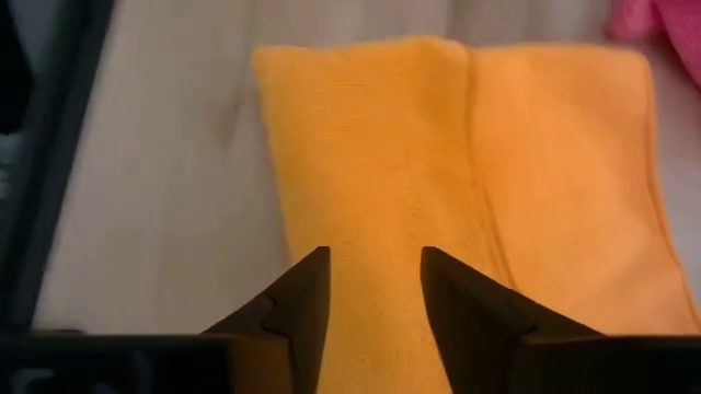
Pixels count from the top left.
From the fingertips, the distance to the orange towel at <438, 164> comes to 78 millimeters.
